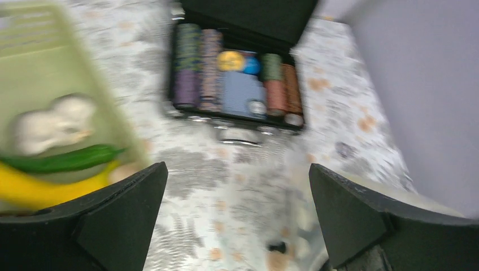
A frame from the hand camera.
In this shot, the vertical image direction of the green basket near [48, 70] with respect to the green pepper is up.
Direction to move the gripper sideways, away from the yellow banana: right.
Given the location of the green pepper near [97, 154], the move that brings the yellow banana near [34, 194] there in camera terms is 5.2 cm to the right, 4.5 cm up and 4.4 cm forward.
